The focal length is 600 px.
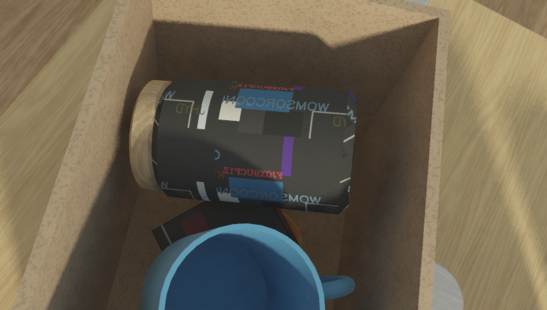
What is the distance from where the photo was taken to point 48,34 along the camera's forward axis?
157.0 centimetres

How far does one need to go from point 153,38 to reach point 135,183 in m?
0.129

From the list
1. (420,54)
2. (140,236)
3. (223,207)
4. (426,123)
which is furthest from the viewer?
(140,236)

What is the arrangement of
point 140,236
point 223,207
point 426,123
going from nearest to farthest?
point 426,123, point 223,207, point 140,236

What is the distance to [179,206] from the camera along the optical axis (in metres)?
0.535

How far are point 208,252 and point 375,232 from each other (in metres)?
0.118

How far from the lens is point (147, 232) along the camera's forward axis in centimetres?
52.3

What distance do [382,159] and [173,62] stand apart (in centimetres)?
18.2

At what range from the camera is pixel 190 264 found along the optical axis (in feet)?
1.371

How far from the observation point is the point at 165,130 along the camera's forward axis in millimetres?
373

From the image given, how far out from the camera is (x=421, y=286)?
1.020 feet

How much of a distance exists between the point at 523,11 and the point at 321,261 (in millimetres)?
1546

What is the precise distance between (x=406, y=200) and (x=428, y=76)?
0.078 meters

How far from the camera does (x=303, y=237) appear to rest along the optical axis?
21.23 inches

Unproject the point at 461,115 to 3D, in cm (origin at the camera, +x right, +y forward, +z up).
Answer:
(19.1, 61.3, 4.0)

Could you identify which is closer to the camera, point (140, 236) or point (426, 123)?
point (426, 123)

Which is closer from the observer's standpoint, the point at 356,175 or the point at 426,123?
the point at 426,123

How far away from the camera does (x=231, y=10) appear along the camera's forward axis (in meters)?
0.410

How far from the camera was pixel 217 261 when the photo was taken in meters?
0.424

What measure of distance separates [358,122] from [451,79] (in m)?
0.162

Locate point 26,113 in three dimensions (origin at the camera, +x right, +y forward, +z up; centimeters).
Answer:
(-22.6, 55.4, 3.8)

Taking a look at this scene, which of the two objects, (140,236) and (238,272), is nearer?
(238,272)

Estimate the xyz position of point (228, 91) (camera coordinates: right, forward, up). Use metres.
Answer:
(-0.029, 0.383, 0.040)
